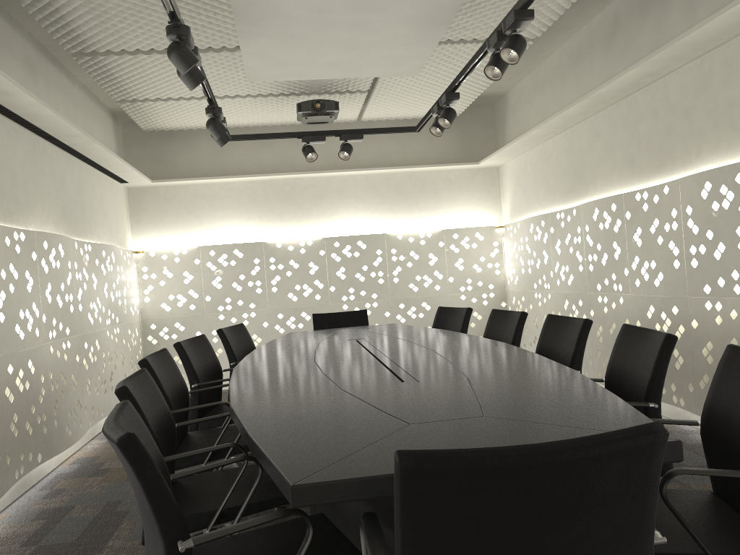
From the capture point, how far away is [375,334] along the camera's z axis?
12.5ft

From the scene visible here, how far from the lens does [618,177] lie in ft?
14.1

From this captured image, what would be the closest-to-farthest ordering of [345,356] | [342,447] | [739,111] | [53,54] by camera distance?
[342,447]
[345,356]
[739,111]
[53,54]

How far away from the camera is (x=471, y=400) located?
171 centimetres

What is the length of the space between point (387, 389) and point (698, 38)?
2403 millimetres

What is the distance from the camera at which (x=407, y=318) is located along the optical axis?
6.34m

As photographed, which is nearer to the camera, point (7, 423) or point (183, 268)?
point (7, 423)

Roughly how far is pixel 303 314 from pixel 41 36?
10.8 feet

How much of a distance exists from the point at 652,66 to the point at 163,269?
14.7 feet

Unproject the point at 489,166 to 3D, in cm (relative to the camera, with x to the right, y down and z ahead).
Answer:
(122, -113, 654)

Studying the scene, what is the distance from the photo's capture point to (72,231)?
14.7ft

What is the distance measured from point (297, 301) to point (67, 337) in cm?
243

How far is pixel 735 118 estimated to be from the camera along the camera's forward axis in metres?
3.15

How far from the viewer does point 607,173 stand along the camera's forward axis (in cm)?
442

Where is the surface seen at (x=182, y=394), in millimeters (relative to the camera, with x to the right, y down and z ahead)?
(-818, 509, 2796)

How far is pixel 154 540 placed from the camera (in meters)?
1.25

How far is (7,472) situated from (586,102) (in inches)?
155

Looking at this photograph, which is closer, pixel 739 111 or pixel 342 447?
pixel 342 447

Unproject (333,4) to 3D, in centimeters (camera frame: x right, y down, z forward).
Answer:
(-15, -114, 269)

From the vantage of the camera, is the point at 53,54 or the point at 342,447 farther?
the point at 53,54

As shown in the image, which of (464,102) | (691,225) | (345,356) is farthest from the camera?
(464,102)

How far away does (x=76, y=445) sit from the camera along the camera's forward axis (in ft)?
13.9

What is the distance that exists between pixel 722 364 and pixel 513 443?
770 mm
